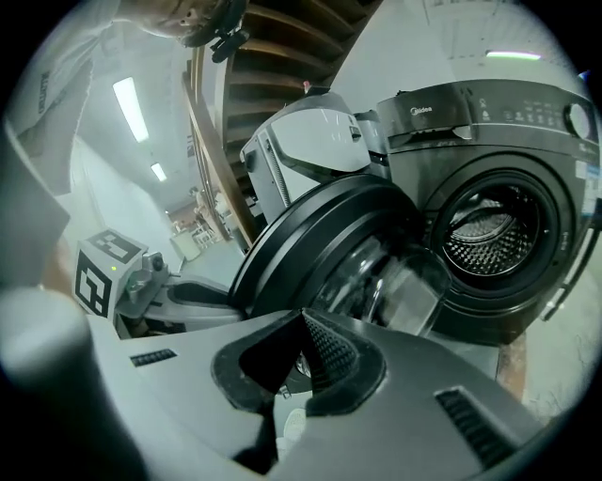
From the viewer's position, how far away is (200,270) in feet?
6.874

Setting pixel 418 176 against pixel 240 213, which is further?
pixel 240 213

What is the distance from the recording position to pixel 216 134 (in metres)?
1.035

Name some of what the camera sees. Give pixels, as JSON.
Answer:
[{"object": "dark grey front-loading washing machine", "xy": [470, 122]}]

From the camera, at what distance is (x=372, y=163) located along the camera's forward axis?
3.263 feet

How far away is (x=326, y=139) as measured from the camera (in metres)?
0.514

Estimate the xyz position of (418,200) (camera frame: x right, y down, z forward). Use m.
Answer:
(0.291, -0.098, 0.298)

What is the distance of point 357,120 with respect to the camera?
2.902 feet

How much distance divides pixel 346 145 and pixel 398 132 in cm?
33.9

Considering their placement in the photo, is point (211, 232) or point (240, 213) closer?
point (240, 213)

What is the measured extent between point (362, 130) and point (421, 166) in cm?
97.8

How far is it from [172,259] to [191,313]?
3.198m

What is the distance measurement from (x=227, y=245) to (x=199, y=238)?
1157 mm

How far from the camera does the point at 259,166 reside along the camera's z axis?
2.392 feet

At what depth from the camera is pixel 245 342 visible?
2.22 inches

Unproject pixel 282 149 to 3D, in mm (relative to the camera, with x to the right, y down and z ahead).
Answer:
(-97, -413, 589)

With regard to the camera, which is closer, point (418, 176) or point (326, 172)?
point (418, 176)

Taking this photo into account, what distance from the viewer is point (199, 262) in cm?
246.4
